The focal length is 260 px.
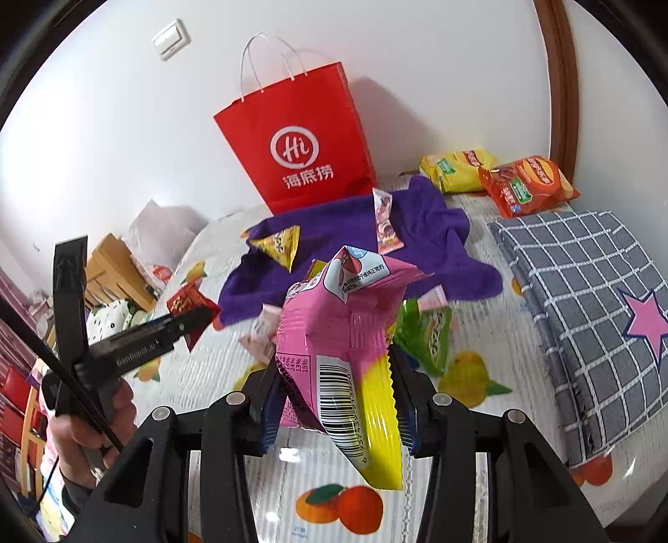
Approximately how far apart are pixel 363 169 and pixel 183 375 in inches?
18.29

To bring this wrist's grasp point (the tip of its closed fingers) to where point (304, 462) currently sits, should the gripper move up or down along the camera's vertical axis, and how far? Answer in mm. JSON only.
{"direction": "down", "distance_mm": 141}

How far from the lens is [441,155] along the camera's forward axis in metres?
0.430

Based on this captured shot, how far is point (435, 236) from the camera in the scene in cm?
34.9

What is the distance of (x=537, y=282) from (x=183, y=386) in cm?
49.5

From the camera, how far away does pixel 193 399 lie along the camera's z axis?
0.961 feet

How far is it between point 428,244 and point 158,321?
352 millimetres

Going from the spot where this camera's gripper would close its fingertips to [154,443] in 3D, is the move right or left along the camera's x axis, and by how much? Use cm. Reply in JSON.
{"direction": "left", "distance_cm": 5.3}

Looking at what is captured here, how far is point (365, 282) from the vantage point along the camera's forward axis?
102 mm

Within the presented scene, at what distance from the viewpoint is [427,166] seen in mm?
447

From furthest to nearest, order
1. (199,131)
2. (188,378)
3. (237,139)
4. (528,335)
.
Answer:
1. (199,131)
2. (237,139)
3. (188,378)
4. (528,335)

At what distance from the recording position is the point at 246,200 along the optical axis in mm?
631

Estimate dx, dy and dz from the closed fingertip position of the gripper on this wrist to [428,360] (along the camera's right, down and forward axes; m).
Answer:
(0.084, 0.035, 0.099)

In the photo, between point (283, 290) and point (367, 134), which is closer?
point (283, 290)

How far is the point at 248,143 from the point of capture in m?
0.388

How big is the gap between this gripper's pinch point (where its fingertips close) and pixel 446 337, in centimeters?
16.1

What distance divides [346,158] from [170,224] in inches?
20.87

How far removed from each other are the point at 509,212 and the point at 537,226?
5.9cm

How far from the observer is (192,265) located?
1.776 ft

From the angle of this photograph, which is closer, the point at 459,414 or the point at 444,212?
the point at 459,414

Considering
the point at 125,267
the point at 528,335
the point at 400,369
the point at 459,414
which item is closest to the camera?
the point at 459,414

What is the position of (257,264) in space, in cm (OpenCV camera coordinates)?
(-14.0, -3.5, 42.2)

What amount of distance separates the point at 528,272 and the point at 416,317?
0.167 metres

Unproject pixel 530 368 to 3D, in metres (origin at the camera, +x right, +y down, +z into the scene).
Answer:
(0.199, 0.086, 0.203)

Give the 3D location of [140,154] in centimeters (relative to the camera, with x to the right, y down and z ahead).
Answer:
(-57.4, -37.6, 49.8)

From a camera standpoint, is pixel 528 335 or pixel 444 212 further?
pixel 444 212

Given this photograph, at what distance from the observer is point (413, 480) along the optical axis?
17.4 centimetres
